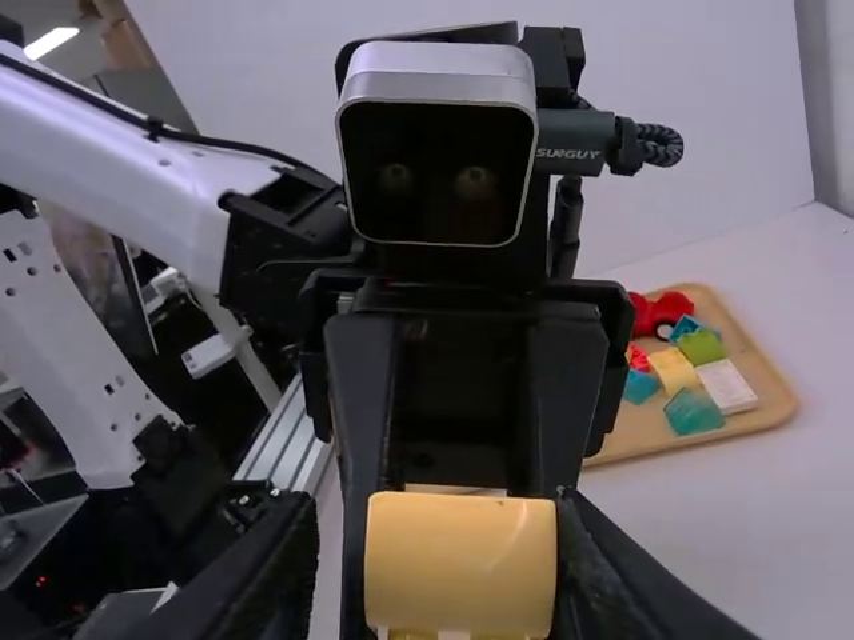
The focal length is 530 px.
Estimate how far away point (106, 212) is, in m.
0.26
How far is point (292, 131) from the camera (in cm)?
72.1
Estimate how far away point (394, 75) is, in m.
0.11
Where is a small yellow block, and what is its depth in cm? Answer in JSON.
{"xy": [674, 370], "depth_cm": 50.7}
